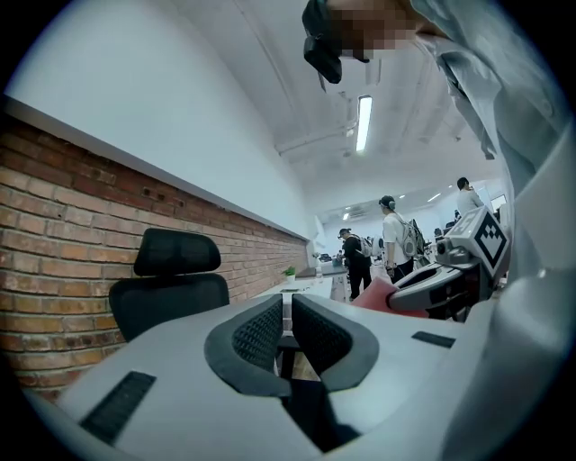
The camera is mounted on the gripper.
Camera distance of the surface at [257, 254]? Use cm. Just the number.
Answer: 133.3
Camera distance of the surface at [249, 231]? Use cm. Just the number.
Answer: 127.9
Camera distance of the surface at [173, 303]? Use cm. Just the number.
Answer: 43.3
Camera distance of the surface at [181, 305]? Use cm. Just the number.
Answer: 46.3
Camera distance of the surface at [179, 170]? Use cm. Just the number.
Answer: 52.2
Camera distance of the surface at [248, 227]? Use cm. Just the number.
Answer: 127.6
